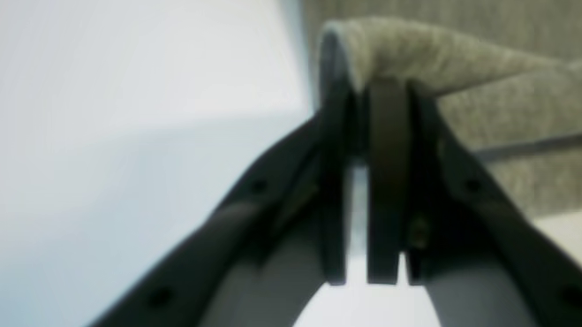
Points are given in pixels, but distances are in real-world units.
Question: Kindly provide the distance between the spot at x=108, y=186 and the spot at x=118, y=171.
Answer: About 0.7 cm.

Question: For this image, determine the depth of the spot at x=20, y=70.
Answer: About 19.9 cm.

Question: From the camera, how far is the spot at x=108, y=186?
Answer: About 19.1 cm.

Question: Could you estimate how far the spot at x=207, y=72 is from the camera?
Answer: About 18.8 cm.

Question: distance camera the spot at x=16, y=8
Answer: About 20.1 cm.

Question: what is distance of the spot at x=74, y=92 to the camera
Answer: About 19.5 cm.

Question: In this picture, how far from the camera is the spot at x=120, y=24?
Answer: About 19.4 cm.

